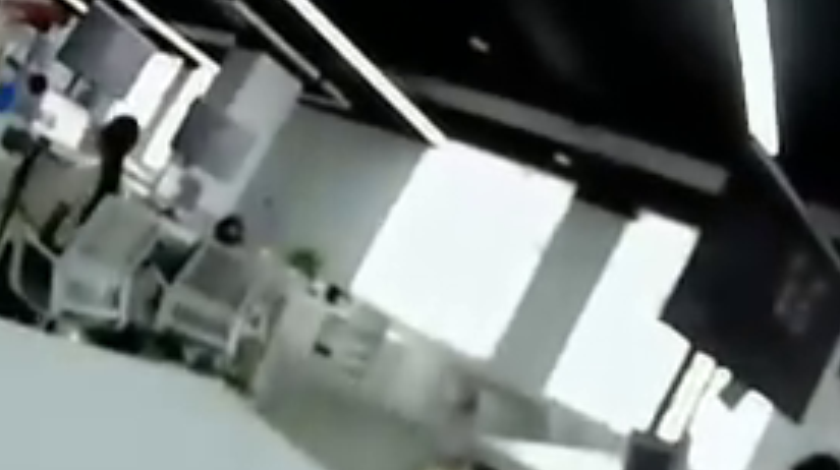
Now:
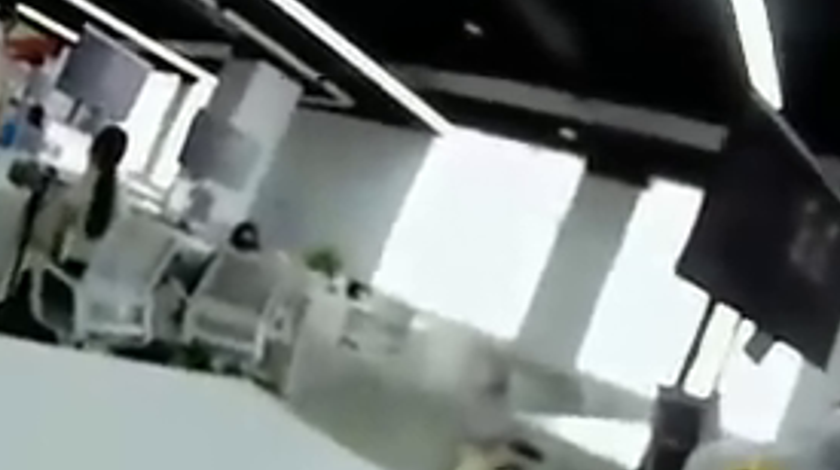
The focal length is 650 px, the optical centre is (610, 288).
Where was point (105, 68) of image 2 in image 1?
[109, 44]
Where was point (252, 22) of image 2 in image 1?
[258, 13]
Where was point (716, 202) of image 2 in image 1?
[705, 249]
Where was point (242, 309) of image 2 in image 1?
[219, 304]
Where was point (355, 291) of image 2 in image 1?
[334, 296]
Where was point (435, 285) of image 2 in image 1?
[413, 298]
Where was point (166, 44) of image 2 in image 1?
[172, 25]
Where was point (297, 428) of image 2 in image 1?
[264, 433]
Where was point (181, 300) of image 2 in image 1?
[159, 287]
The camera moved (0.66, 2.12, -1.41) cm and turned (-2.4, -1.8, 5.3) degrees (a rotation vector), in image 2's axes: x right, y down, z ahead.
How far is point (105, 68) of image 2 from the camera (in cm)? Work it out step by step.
In image 1: (109, 44)
Lens distortion: too large to triangulate
Depth: about 239.4 cm
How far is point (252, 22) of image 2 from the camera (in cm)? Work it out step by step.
In image 1: (258, 13)
Lens distortion: too large to triangulate
Depth: about 490.5 cm
